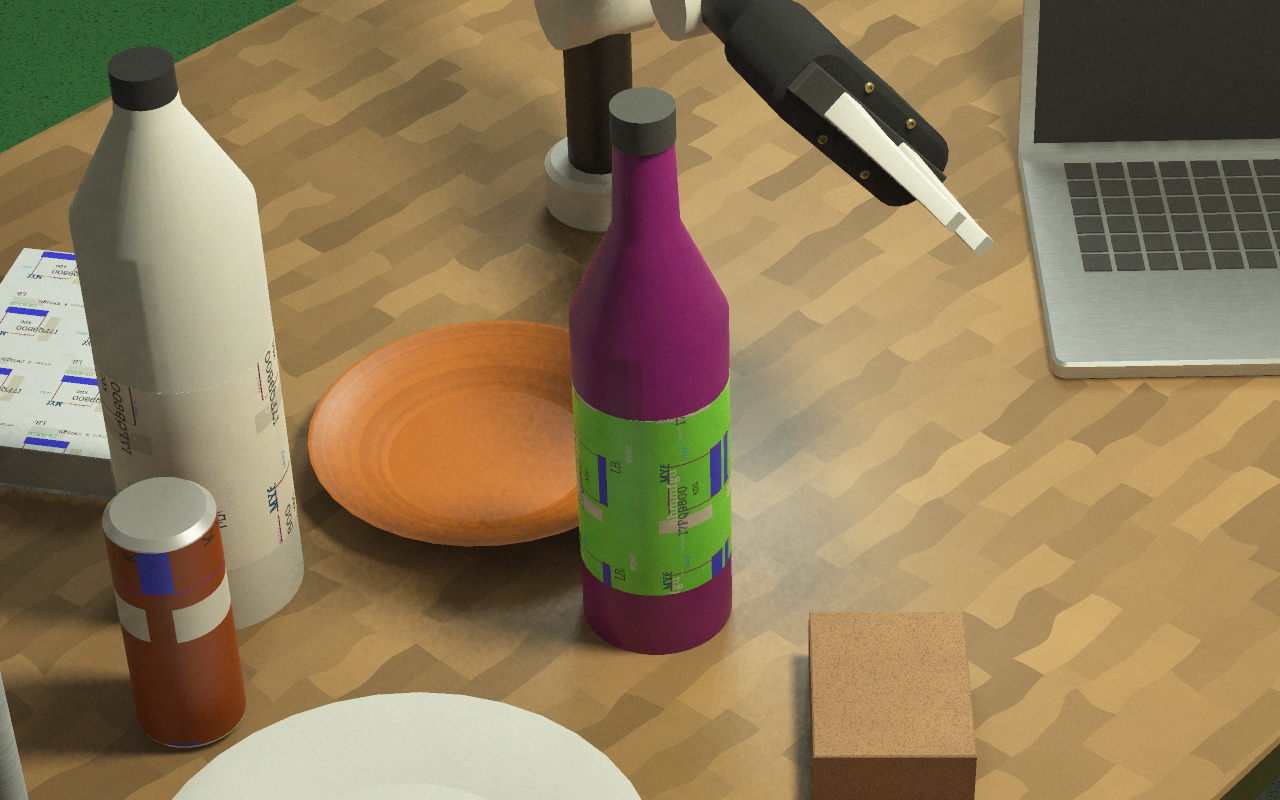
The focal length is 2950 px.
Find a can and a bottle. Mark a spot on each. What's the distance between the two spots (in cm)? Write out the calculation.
Can: at (175, 611), depth ≈ 137.4 cm
Bottle: at (651, 405), depth ≈ 137.8 cm
Gap in the image plane ≈ 24.2 cm
Depth gap = 137.8 - 137.4 = 0.4 cm
Total distance = √(gap in the image plane² + depth gap²) = √(24.2² + 0.4²) = 24.2 cm
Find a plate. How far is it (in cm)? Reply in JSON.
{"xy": [455, 435], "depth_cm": 161.2}
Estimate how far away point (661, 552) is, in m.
1.435
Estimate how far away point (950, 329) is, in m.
1.682
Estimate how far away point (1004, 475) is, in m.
1.579
